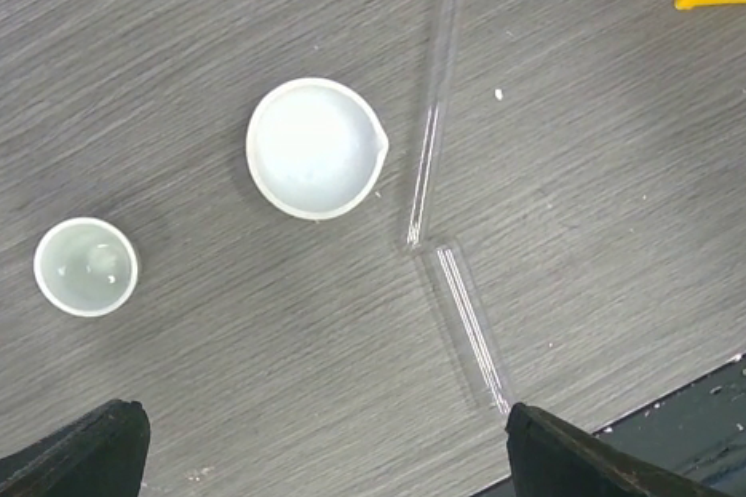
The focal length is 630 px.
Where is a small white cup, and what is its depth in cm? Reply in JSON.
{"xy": [85, 259], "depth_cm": 30.0}
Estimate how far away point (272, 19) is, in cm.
30.8
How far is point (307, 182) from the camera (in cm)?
30.9
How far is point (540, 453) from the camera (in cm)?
12.7
